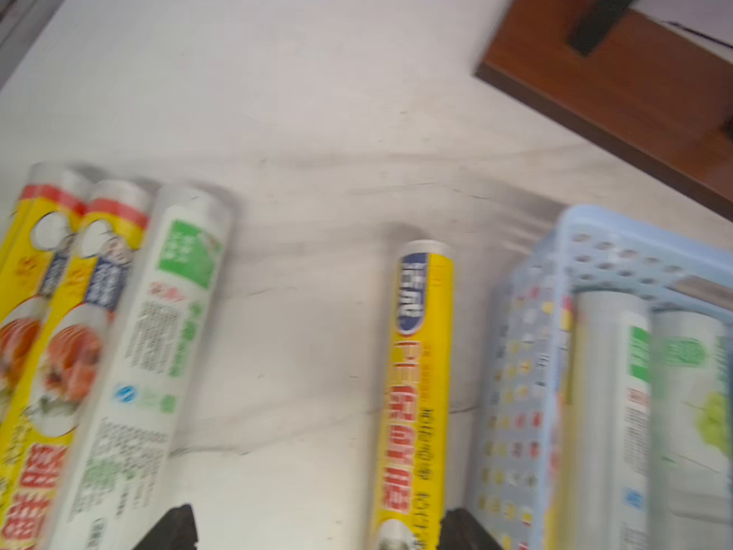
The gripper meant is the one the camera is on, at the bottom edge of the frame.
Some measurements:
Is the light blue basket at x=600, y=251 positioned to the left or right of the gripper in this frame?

Right!

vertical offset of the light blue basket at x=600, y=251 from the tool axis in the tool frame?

Shift 2.0cm up.

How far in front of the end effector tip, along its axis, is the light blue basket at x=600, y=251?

15.4cm ahead.

